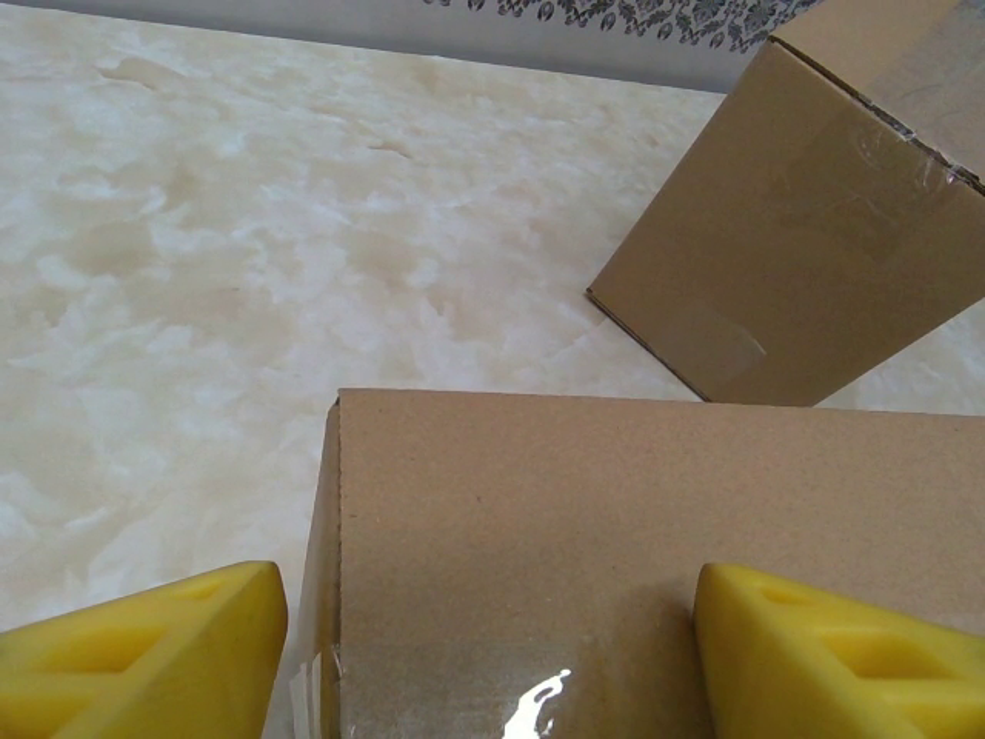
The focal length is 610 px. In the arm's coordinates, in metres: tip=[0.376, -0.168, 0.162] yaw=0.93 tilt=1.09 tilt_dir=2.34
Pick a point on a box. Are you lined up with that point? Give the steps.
Box: at (811, 239)
Going straight down, the gripper lands at: (487, 595)
Gap right in the picture ≈ 0.160 m
Gap up in the picture ≈ 0.175 m
Picture right, in the arm's axes = (cos(yaw), sin(yaw)) = (cos(0.93), sin(0.93)) = (0.598, 0.802)
Picture up, in the arm's axes = (-sin(yaw), cos(yaw)) = (-0.802, 0.598)
Move = gap right × picture right + gap up × picture up = 0.160 × (0.598, 0.802) + 0.175 × (-0.802, 0.598) = (-0.045, 0.233) m
Target = tip + move = (0.376, -0.168) + (-0.045, 0.233) = (0.331, 0.065) m
Length of the move = √((-0.045)² + 0.233²) = 0.237 m
Lined up (within 0.02 m)? 0.237 ≥ 0.02, so no
